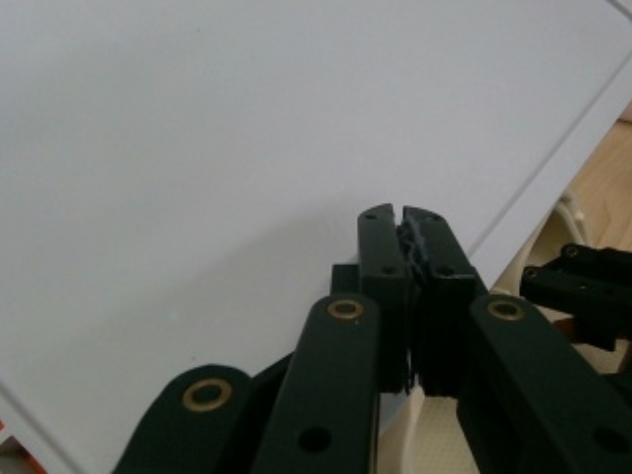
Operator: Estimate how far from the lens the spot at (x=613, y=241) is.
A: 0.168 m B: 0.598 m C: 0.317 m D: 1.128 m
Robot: C
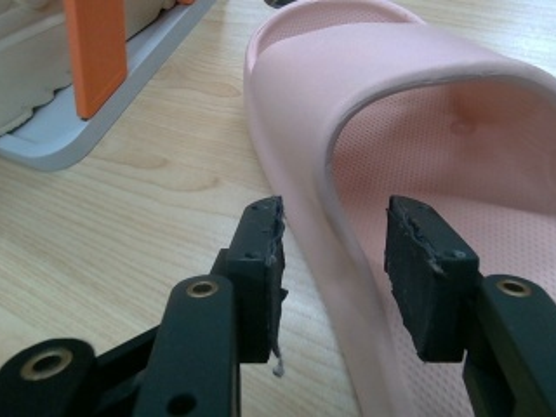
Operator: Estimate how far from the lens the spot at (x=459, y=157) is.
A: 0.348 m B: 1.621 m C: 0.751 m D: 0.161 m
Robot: D
